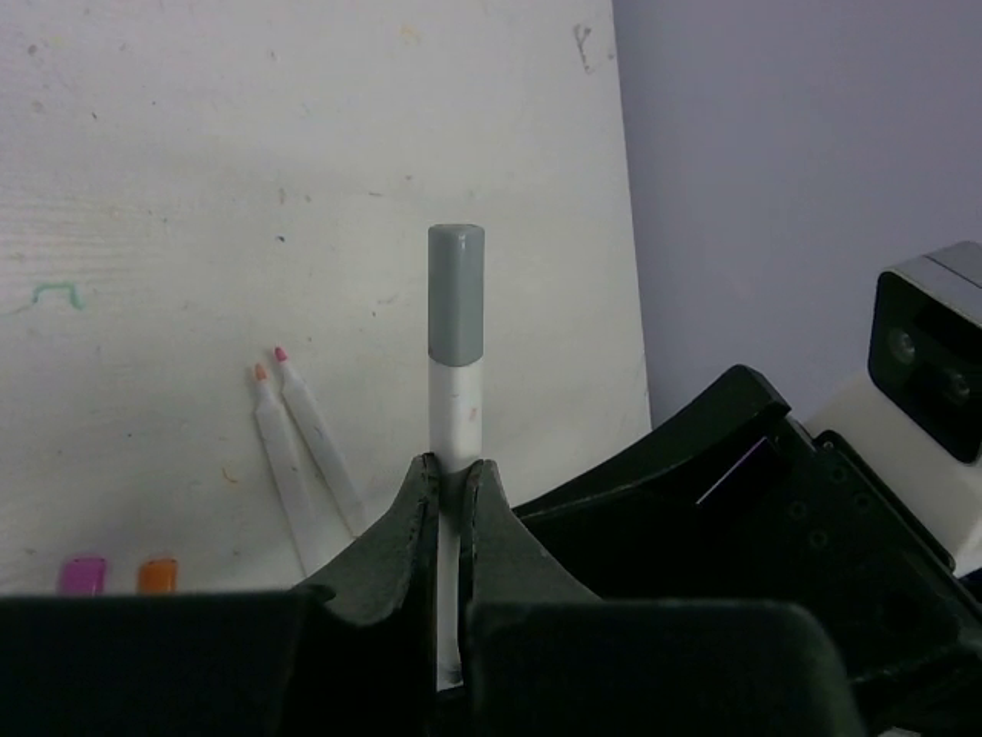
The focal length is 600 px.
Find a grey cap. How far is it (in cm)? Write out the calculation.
Position in the image: (454, 246)
Edge pixels: (456, 224), (456, 366)
Apparent size = 366 - 224 = 142 px
Physical size ~ 3.1 cm
Distance from the camera = focal length * physical size / apparent size = 600 * 3.1 / 142 = 13.1 cm
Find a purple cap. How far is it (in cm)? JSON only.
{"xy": [83, 575], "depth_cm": 20.1}
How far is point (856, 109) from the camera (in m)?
0.568
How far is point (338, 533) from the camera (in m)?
0.300
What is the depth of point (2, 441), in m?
0.188
